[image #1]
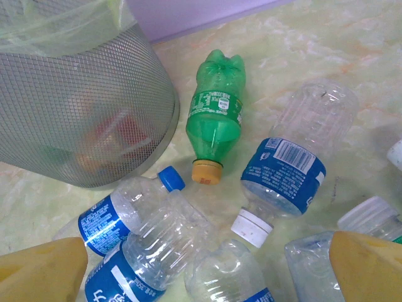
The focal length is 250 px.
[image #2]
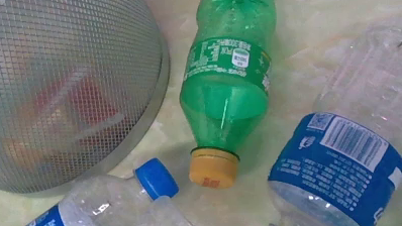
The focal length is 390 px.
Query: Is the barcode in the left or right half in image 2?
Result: right
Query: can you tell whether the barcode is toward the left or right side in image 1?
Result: right
